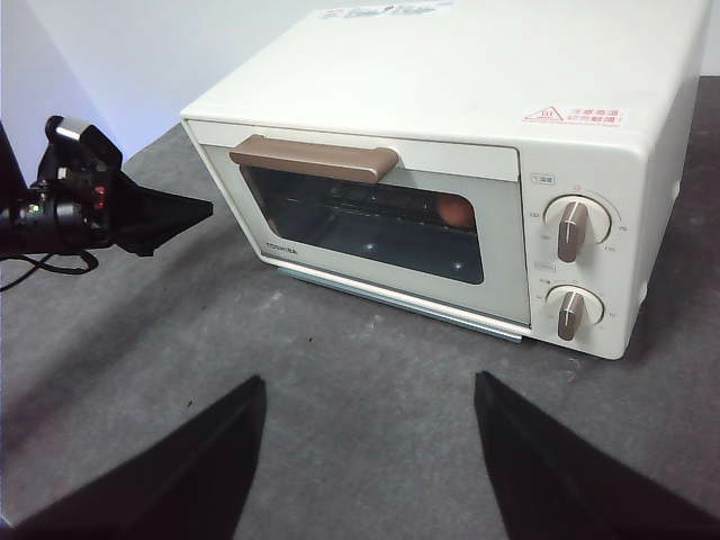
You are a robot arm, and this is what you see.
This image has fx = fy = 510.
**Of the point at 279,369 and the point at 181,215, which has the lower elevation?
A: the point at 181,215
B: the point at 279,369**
B

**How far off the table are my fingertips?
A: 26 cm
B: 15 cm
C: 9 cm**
A

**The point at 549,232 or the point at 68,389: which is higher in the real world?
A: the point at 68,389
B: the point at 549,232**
B

